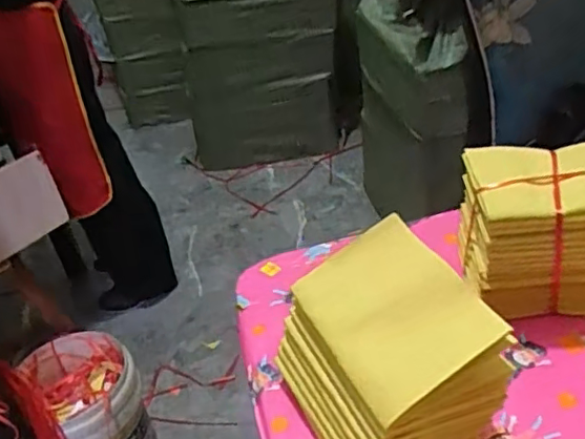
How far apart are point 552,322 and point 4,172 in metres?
1.021

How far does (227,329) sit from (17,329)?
58.5 centimetres

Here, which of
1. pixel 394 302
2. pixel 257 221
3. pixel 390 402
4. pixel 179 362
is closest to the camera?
pixel 390 402

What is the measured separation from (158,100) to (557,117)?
170.7 cm

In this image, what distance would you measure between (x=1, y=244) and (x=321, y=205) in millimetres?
1072

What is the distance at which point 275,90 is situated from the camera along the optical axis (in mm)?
2199

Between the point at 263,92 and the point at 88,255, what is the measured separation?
2.668 ft

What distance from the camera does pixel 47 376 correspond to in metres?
1.372

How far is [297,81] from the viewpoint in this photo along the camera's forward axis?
2.108 metres

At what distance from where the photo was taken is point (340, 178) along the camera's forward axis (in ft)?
6.851

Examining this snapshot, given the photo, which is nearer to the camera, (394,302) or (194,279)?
(394,302)

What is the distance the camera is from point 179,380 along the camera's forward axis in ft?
5.216

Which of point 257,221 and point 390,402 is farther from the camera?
point 257,221

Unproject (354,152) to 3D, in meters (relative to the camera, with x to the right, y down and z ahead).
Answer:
(0.214, -0.228, 2.154)

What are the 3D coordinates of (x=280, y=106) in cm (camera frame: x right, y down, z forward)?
(-3.8, -38.6, 217.1)

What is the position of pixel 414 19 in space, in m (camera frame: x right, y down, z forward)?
(0.267, -0.437, 1.371)

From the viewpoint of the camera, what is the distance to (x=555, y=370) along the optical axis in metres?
0.565

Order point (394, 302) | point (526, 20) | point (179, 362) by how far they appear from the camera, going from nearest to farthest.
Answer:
point (394, 302) < point (526, 20) < point (179, 362)

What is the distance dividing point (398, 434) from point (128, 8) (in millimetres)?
2576

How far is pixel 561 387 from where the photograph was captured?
54.8 cm

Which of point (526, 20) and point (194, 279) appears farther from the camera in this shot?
point (194, 279)

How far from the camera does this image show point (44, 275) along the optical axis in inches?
82.94

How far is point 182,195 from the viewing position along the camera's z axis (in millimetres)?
2304
